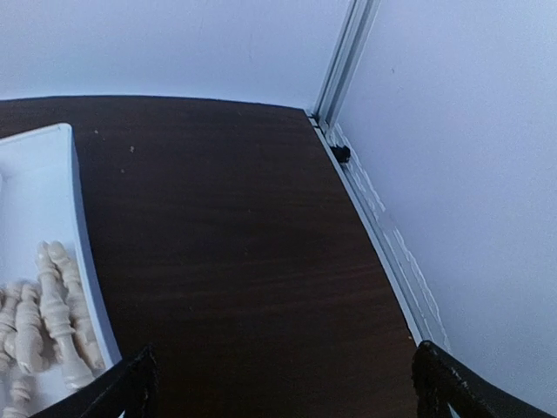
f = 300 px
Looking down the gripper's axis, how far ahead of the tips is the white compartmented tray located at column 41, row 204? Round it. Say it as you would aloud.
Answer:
eleven centimetres
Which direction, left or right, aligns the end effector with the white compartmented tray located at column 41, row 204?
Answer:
left
